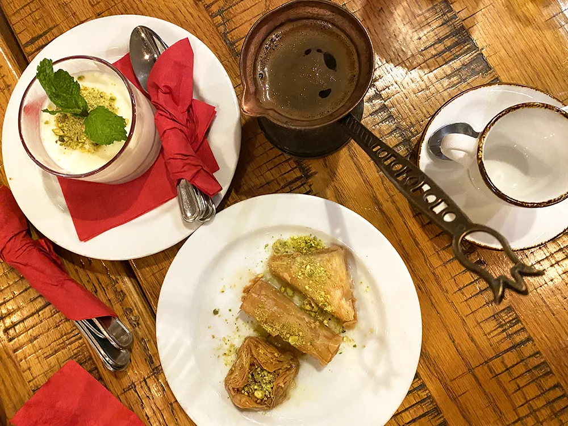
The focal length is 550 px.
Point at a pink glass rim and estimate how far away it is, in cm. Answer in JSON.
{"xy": [125, 142], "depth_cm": 36.6}
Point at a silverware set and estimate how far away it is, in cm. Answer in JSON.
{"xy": [141, 68], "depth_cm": 40.1}
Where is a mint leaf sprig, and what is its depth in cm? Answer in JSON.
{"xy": [78, 105], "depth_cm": 37.3}
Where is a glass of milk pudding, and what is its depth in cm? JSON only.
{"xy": [91, 154], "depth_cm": 38.9}
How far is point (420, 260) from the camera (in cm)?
42.9
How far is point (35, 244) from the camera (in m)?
0.427
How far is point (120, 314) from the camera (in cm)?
43.9
